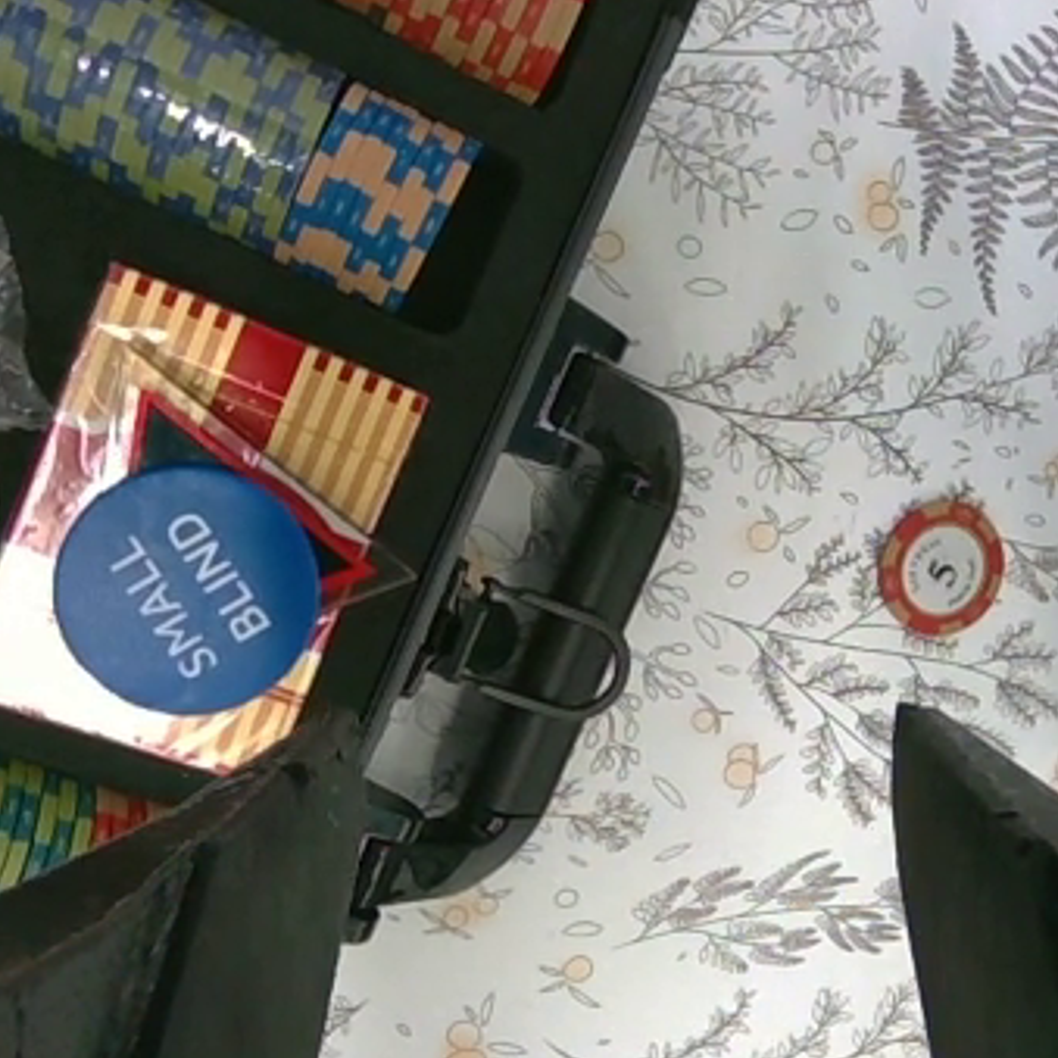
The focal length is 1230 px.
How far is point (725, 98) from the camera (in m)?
0.318
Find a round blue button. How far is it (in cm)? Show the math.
Position in the image: (188, 591)
Edge pixels: (54, 589), (319, 589)
Apparent size = 319 - 54 = 265 px
Real size ≈ 4.8 cm
Depth = focal length * real size / apparent size = 1230 * 4.8 / 265 = 22.3 cm
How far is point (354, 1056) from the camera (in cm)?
34.0
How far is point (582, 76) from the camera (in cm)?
25.6
